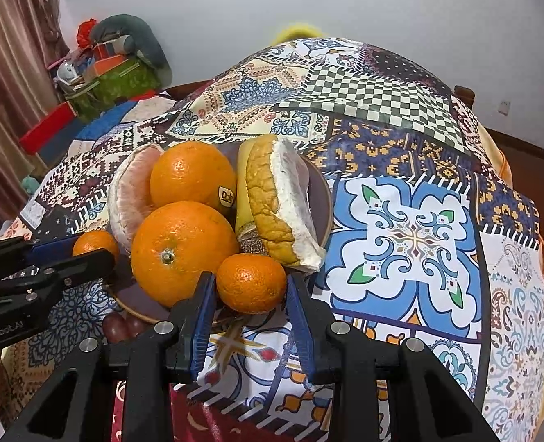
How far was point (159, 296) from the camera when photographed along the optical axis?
12.3 centimetres

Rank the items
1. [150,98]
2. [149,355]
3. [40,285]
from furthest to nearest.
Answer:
[150,98]
[40,285]
[149,355]

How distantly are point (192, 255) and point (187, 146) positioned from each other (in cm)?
8.6

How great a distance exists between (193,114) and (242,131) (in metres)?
0.11

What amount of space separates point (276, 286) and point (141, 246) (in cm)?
7.5

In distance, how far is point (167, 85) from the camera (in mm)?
1481

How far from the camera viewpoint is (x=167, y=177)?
0.520 feet

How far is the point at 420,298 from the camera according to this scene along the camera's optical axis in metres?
0.13

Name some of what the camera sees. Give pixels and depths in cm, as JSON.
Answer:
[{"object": "large orange", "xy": [182, 250], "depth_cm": 12.0}]

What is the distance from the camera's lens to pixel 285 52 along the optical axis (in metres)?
0.43

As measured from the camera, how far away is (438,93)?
349 mm

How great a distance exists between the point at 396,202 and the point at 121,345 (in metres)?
0.20

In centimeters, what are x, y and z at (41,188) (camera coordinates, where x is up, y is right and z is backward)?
(6.2, -42.8, -32.5)

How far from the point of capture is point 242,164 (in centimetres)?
19.2

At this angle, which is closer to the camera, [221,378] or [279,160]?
[221,378]

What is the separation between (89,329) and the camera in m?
0.14

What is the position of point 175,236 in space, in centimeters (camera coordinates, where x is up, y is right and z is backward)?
(-0.8, -4.9, -12.2)

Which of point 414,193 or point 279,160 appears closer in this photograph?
point 279,160
